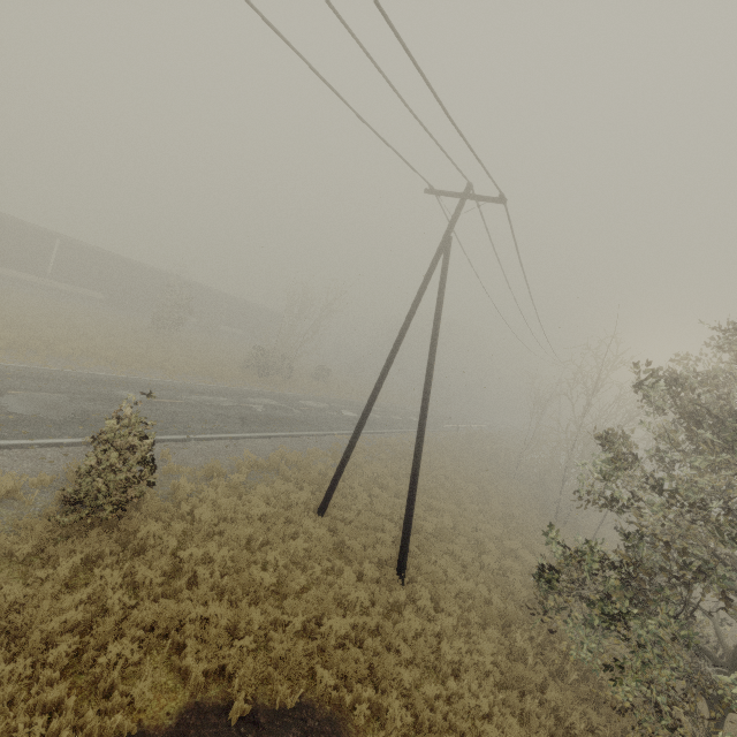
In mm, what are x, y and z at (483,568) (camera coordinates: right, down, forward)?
(4443, 7747, 14289)

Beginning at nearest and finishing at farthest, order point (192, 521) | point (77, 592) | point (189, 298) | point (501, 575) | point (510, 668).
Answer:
point (77, 592)
point (510, 668)
point (192, 521)
point (501, 575)
point (189, 298)

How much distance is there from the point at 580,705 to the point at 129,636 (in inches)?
410

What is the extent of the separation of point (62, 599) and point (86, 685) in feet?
5.00

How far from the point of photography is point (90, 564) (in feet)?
26.5

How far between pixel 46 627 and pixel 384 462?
54.8 ft

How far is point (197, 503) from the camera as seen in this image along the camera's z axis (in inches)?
433

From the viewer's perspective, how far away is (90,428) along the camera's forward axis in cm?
1285

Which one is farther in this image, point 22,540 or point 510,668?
point 510,668

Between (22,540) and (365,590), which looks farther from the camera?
(365,590)

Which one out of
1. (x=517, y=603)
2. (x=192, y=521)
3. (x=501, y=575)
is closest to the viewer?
(x=192, y=521)

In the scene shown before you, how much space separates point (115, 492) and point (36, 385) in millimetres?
9706

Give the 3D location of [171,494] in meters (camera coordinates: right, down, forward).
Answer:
(-6.09, 3.89, 11.36)

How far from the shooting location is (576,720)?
812 centimetres

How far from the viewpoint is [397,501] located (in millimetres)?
16531

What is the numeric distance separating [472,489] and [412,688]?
16.1 m

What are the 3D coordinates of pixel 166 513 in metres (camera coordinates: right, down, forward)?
(-5.55, 3.97, 10.12)

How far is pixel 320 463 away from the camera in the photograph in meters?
16.9

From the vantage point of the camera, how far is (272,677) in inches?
279

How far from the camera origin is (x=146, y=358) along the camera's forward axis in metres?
24.2

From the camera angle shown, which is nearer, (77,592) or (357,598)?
(77,592)
